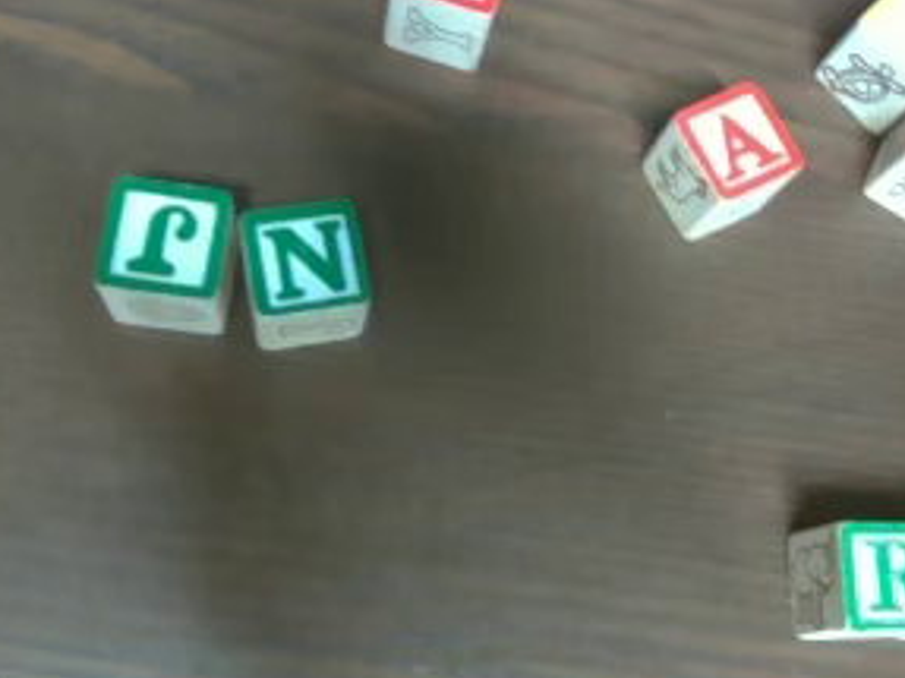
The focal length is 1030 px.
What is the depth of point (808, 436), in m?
0.302
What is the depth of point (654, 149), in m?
0.304
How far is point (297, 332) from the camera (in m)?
0.271
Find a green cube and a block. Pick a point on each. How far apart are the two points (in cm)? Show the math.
Green cube: at (307, 241), depth ≈ 26.0 cm
Block: at (165, 244), depth ≈ 25.4 cm
Offset across the image ≈ 3.4 cm
Depth offset = 26.0 - 25.4 = 0.6 cm
Total distance = √(offset across the image² + depth offset²) = √(3.4² + 0.6²) = 3.5 cm
